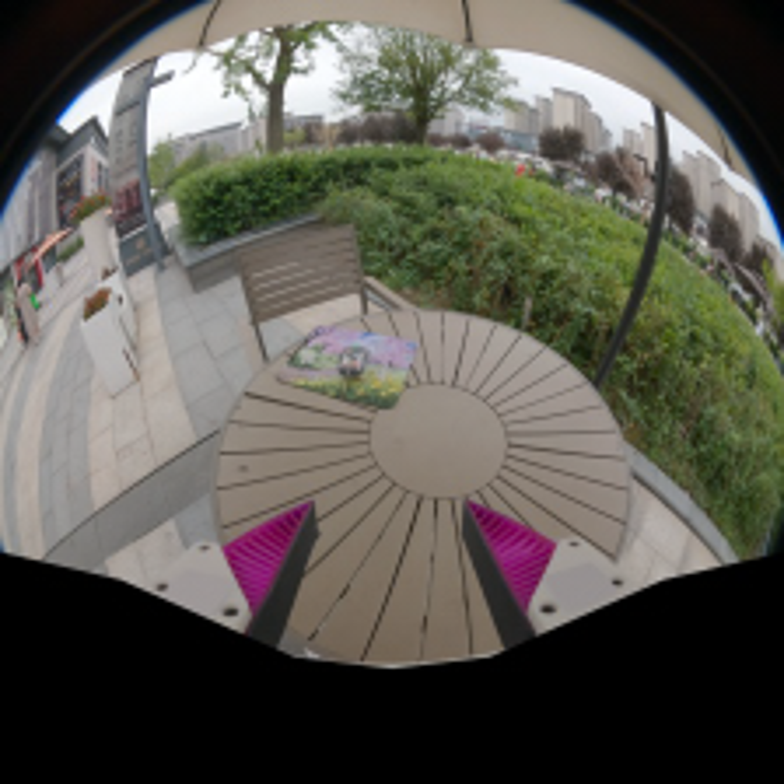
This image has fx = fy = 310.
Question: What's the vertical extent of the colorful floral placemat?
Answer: It's 0.03 metres tall.

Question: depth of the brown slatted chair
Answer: I'd estimate 1.12 metres.

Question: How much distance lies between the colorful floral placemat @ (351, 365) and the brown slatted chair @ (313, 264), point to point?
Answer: About 0.71 metres apart.

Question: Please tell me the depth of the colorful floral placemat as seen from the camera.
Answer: Approximately 0.63 metres.

